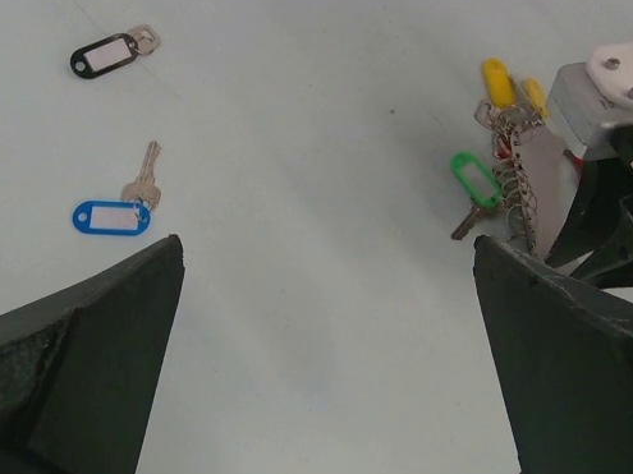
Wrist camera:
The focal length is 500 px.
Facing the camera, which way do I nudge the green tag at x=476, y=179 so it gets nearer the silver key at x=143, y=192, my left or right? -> Right
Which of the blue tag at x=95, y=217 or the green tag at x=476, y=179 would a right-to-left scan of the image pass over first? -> The green tag
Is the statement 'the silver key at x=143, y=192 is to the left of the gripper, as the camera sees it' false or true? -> True
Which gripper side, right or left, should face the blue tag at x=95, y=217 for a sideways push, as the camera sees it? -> Left
